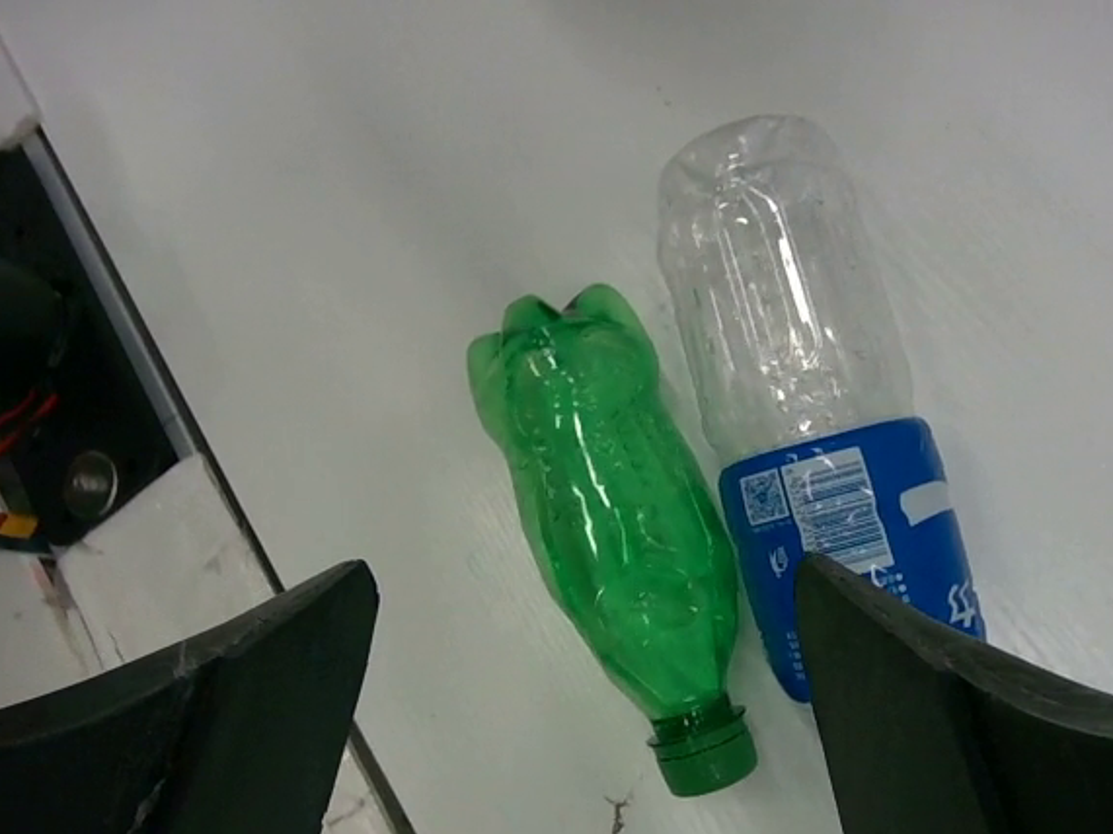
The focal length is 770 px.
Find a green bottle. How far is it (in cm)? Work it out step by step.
Location: (630, 544)
Endpoints: (532, 296), (724, 786)
Size in the image = √((724 - 532)² + (786 - 296)²) = 526 px
Real size ≈ 16.0 cm
Depth = focal length × real size / size in the image = 770 × 16.0 / 526 = 23.4 cm
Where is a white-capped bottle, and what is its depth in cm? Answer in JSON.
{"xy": [833, 468], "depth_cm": 20.1}
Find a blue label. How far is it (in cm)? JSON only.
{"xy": [860, 497], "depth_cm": 19.9}
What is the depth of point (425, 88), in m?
0.33
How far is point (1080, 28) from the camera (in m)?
0.26
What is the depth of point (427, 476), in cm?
30.2
